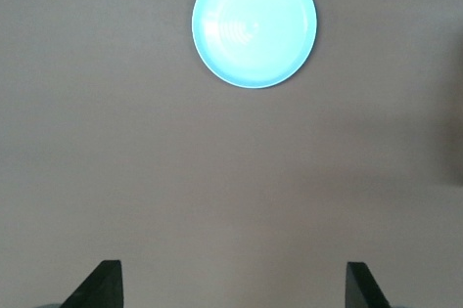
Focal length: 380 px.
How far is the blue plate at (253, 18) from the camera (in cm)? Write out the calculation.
Actual span ≈ 18.5 cm
Opposite edges: (192, 23), (316, 23)
Span in the image = 316 − 192 = 124 px
Depth = focal length × actual span / span in the image = 380 × 18.5 / 124 = 56.7 cm
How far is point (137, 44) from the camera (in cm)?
59.7
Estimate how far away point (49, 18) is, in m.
0.598
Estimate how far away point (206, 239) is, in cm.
65.6
